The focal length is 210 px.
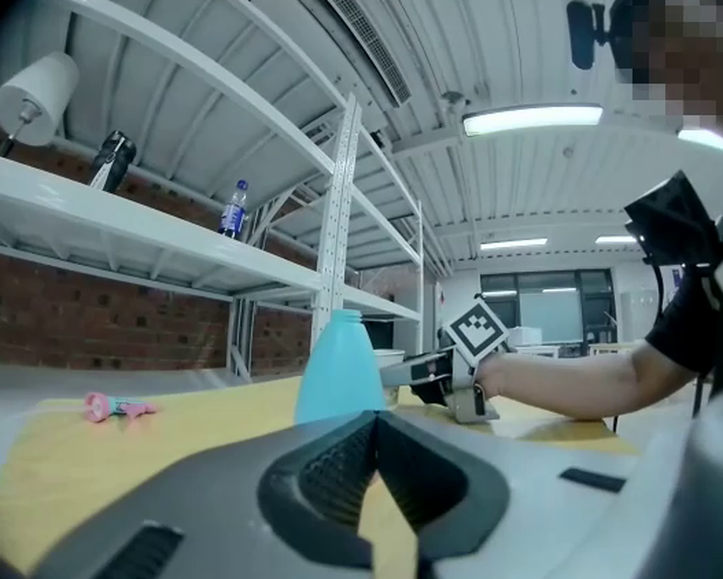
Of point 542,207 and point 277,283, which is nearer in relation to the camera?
point 277,283

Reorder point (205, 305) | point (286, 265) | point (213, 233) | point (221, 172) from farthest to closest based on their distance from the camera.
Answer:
point (205, 305), point (221, 172), point (286, 265), point (213, 233)

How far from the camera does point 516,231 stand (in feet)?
10.694

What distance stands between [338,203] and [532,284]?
541.6cm

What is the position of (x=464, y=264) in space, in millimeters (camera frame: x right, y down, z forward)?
(2565, -675, 4848)

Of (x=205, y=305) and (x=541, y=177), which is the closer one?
(x=205, y=305)

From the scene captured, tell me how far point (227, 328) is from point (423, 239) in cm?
312.8

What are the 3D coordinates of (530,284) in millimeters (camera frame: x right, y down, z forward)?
(4074, -198, 4142)

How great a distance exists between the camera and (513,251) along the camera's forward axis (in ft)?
13.553

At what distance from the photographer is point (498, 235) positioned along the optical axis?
3488 mm

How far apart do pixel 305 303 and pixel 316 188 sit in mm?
819

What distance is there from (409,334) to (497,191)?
2.314m

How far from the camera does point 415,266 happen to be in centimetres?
362.0

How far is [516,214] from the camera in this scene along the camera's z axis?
2811mm

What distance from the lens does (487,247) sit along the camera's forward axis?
3.299 m

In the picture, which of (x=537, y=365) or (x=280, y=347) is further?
(x=280, y=347)

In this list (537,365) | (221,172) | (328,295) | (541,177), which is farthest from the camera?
(541,177)

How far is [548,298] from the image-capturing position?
383.6cm

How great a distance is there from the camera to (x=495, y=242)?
3.168m

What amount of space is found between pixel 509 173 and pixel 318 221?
8.290ft

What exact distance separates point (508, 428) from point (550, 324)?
546.1cm

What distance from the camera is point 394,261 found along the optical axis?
1.548m

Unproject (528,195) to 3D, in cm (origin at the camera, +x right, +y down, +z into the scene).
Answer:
(233.7, -140.6, 232.7)
